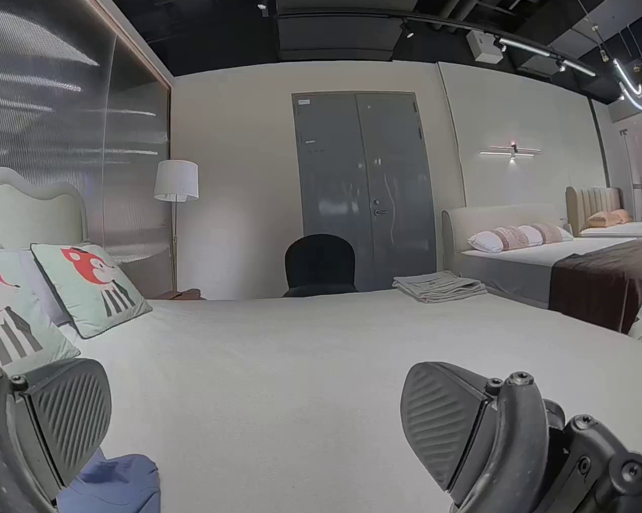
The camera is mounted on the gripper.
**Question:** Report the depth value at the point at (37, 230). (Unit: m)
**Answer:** I'd say 0.835 m.

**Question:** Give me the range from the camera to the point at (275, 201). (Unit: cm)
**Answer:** Roughly 281.2 cm.

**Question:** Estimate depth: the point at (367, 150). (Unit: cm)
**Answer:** I'd estimate 291.3 cm.

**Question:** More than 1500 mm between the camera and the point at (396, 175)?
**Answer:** yep

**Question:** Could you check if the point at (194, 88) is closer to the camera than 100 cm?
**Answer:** nope

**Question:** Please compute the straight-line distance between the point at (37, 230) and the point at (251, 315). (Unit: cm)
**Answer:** Looks like 104.2 cm.

